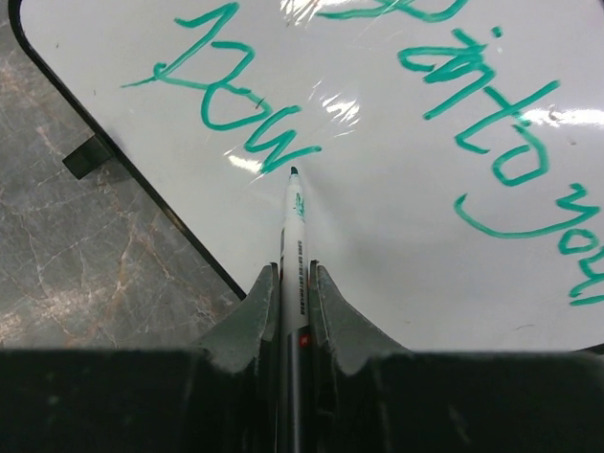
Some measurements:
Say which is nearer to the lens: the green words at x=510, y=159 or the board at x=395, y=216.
the green words

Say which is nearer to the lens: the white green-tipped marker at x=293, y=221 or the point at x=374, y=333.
the point at x=374, y=333

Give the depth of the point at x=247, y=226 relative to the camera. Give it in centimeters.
21.8 centimeters

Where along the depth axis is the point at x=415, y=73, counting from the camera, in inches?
6.3 inches

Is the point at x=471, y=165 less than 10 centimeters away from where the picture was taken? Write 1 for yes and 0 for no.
0

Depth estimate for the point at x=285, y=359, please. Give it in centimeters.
11.0 centimeters

